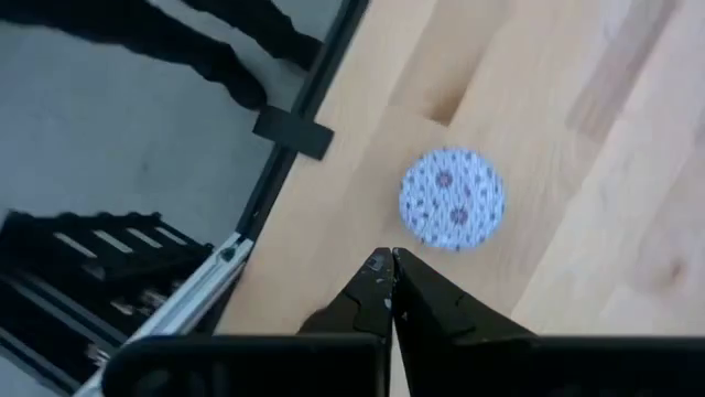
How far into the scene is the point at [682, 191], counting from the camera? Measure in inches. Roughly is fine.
9 in

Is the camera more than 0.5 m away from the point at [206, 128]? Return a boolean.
true

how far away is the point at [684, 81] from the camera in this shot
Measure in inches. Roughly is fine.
9 in

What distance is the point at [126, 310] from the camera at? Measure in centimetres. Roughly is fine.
31 cm

